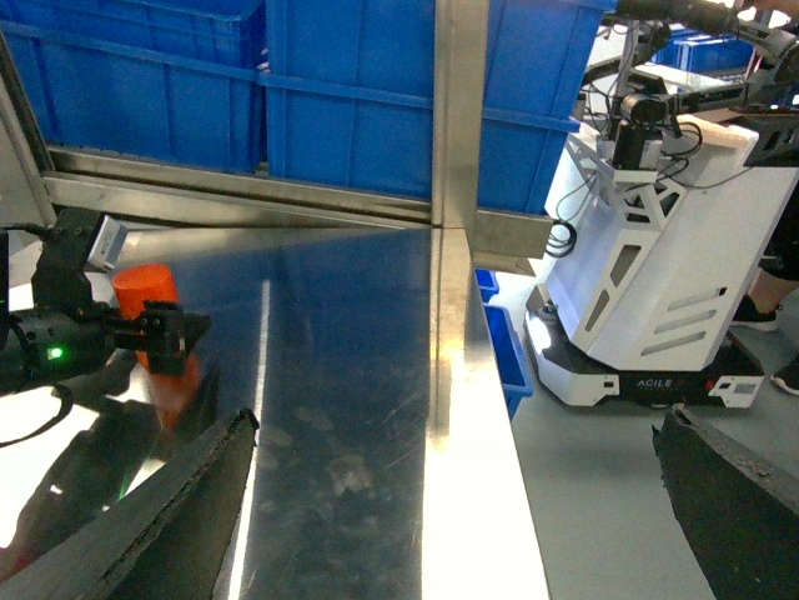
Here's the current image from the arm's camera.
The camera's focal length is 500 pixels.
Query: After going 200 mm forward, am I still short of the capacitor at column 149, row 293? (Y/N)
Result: Y.
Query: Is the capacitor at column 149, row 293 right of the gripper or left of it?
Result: Left.
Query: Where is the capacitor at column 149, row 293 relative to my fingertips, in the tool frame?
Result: Left 230 mm, down 128 mm, forward 294 mm.
